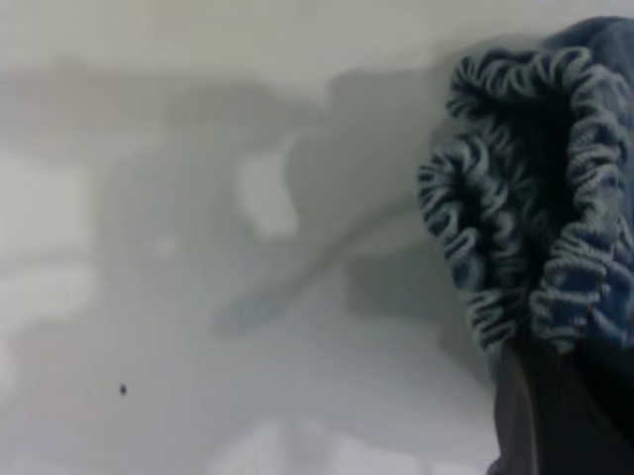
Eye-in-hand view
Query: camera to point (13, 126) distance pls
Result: 273 mm
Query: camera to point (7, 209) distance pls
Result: 271 mm
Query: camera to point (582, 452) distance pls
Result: 86 mm
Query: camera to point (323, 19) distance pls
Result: 304 mm
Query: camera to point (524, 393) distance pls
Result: 104 mm
